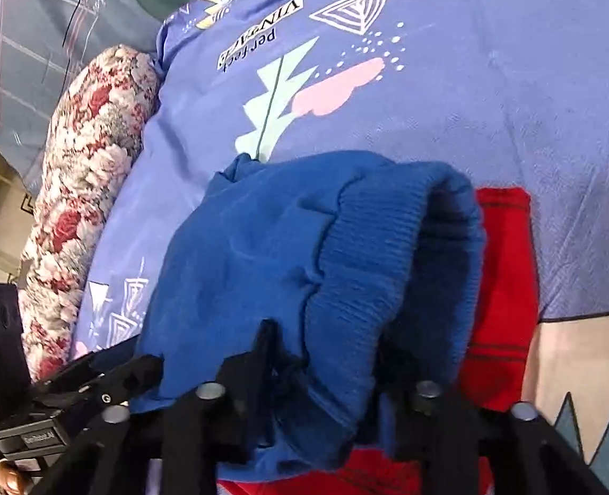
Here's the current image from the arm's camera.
Okay, the surface at (487, 26) versus the surface at (492, 387): which one's closer to the camera? Answer: surface at (492, 387)
Depth estimate for the ribbed cuff at pixel (378, 261), please. I need it in centimetres. Answer: 8.4
Would the surface at (309, 238) be farther from the viewpoint than the surface at (335, 85)? Answer yes or no. Answer: No.
need distance the surface at (276, 266) to the ribbed cuff at pixel (378, 261)
I need it in centimetres. Answer: 3.9
Is the surface at (303, 191) or is the surface at (250, 44) the farther one from the camera? Answer: surface at (250, 44)
What's the camera's distance to the surface at (276, 266) (centimetres)? Answer: 11.0
